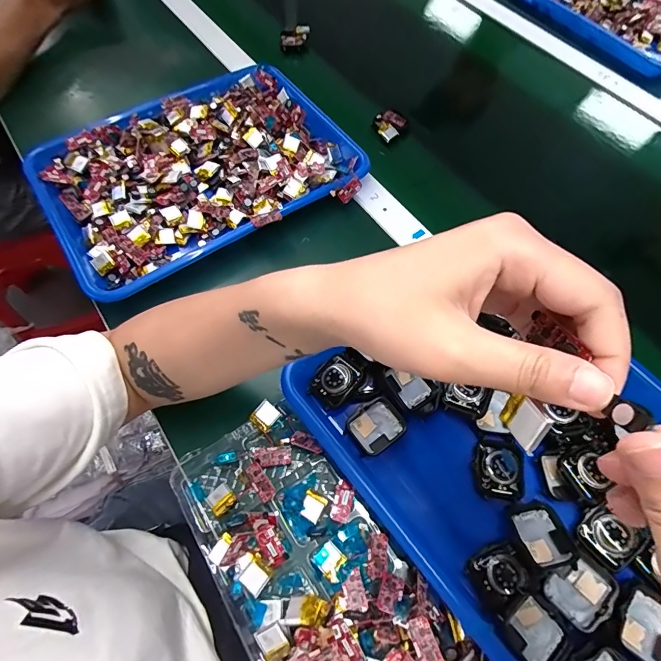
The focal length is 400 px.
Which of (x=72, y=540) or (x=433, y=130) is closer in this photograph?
(x=72, y=540)

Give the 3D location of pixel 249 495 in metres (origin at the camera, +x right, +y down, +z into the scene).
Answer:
(-0.064, 0.129, 0.317)

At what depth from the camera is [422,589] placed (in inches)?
10.49

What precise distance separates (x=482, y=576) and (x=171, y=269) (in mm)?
365

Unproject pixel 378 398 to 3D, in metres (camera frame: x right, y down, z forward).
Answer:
(0.039, 0.056, 0.330)

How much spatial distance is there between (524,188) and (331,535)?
156.6 cm

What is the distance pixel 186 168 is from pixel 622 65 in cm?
66.5

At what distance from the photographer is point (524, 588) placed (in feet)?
0.886

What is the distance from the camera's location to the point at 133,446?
32.98 inches

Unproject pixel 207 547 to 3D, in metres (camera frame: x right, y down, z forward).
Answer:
(-0.089, 0.156, 0.291)

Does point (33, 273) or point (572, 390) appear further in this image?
point (33, 273)

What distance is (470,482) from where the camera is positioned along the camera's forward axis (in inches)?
12.17

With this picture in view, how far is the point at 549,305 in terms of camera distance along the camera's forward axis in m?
0.144

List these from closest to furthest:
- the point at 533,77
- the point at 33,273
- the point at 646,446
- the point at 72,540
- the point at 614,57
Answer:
the point at 646,446, the point at 72,540, the point at 614,57, the point at 33,273, the point at 533,77

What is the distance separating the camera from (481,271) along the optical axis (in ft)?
0.457

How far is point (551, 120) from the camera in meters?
1.354

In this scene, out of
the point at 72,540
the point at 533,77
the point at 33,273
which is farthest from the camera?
the point at 533,77

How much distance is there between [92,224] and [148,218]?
2.26 inches

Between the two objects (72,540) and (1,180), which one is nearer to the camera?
(72,540)

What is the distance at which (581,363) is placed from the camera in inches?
5.42

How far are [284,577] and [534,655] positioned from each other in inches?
6.71

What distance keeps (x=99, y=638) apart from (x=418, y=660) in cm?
18.9

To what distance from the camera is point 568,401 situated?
0.456 ft
